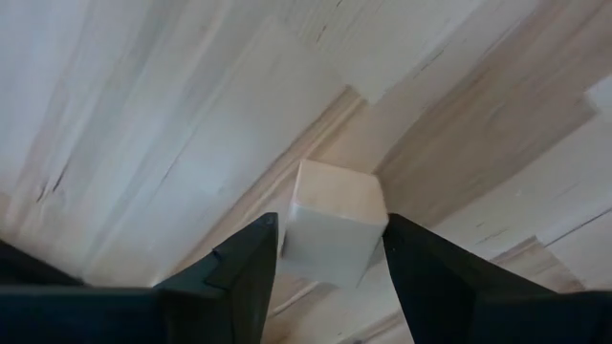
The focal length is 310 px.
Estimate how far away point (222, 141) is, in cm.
11.3
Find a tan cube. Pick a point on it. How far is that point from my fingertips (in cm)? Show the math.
Where the fingertips would meet: at (336, 229), depth: about 11.0 cm
Tan cube: at (337, 221), depth: about 9.4 cm
Ahead = object depth - fingertip depth = 9.4 - 11.0 = -1.6 cm
Right of the fingertips: about -0.1 cm
Down from the fingertips: about -0.5 cm
Distance = sqrt(ahead^2 + right^2 + down^2) = sqrt((-1.6)^2 + (-0.1)^2 + (-0.5)^2) = 1.7 cm
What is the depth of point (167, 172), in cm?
12.3
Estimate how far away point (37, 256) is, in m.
0.156
